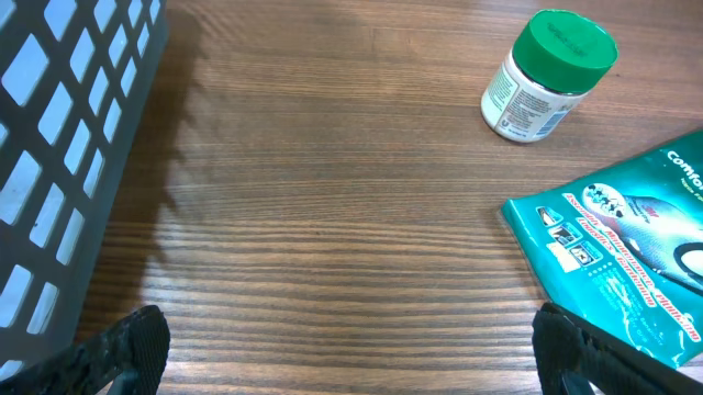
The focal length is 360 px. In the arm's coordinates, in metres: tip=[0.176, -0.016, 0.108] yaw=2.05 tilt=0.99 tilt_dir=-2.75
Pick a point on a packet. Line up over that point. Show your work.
Packet: pixel (609, 229)
Going straight down, the gripper lands at: (323, 365)
Offset right in the image ~ 0.200 m
Offset up in the image ~ 0.090 m
Image right, in the arm's axes = (cos(yaw), sin(yaw)) = (cos(2.05), sin(2.05)) = (-0.461, 0.887)
Image up, in the arm's axes = (-sin(yaw), cos(yaw)) = (-0.887, -0.461)
Move = offset right * image right + offset up * image up = 0.200 * (-0.461, 0.887) + 0.090 * (-0.887, -0.461) = (-0.172, 0.136) m
Goal = tip + move = (0.176, -0.016) + (-0.172, 0.136) = (0.004, 0.120) m
Length of the move = sqrt((-0.172)**2 + 0.136**2) = 0.219 m
Lined up before moving (within 0.02 m)? 0.219 >= 0.02, so no
